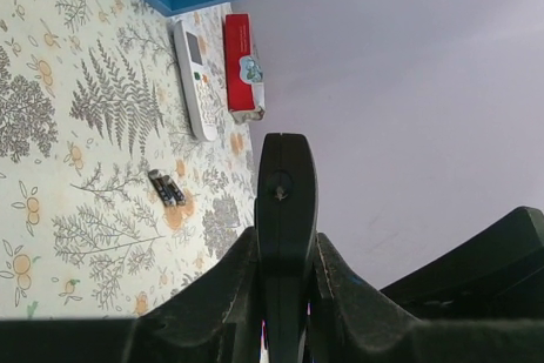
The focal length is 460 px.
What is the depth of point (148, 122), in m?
0.45
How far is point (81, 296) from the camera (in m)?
0.30
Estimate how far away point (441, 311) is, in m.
0.21
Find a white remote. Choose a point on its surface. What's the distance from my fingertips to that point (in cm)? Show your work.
Where the fingertips would meet: at (287, 241), depth ~ 14.9 cm
White remote: at (202, 101), depth ~ 54.6 cm
Forward = object depth - fingertip depth = 54.6 - 14.9 = 39.7 cm
Right of the fingertips ~ -10.4 cm
Down from the fingertips ~ -11.7 cm
Total distance = sqrt(forward**2 + right**2 + down**2) = sqrt(39.7**2 + (-10.4)**2 + (-11.7)**2) = 42.7 cm
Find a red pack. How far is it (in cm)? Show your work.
Position in the image: (244, 74)
Edge pixels: (240, 15), (247, 119)
Apparent size = sqrt((247 - 240)**2 + (119 - 15)**2) = 104 px
Physical size ~ 18.2 cm
Distance = focal length * physical size / apparent size = 460 * 18.2 / 104 = 80.5 cm
